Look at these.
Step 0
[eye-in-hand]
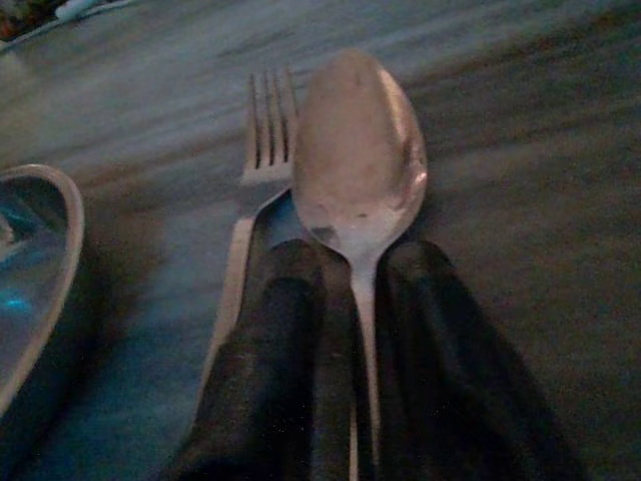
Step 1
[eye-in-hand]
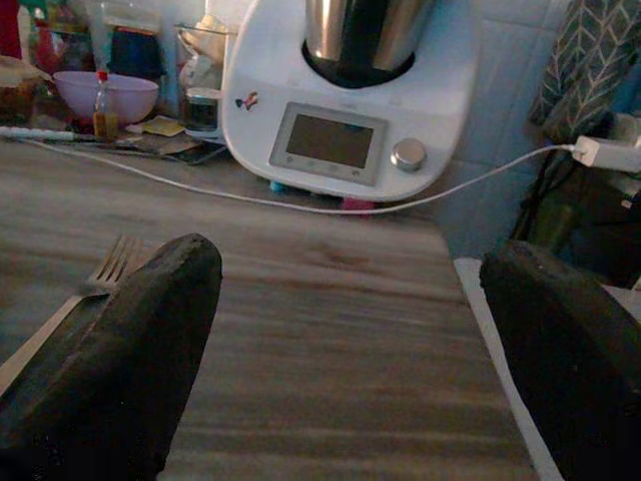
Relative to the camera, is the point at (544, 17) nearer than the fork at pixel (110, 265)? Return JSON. {"result": false}
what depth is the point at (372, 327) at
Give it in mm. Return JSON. {"result_mm": 251}
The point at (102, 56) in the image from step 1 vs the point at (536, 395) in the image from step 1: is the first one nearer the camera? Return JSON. {"result": false}
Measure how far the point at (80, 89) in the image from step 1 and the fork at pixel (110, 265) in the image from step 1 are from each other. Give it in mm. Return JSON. {"result_mm": 354}
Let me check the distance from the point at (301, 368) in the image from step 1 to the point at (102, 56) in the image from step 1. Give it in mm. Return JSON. {"result_mm": 637}
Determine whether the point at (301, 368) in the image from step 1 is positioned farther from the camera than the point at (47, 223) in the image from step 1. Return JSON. {"result": false}
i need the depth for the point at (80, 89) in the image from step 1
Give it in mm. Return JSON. {"result_mm": 506}
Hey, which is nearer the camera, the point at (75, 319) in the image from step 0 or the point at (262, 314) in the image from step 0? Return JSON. {"result": "point at (262, 314) in the image from step 0"}
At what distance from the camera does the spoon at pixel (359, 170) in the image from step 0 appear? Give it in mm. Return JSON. {"result_mm": 115}
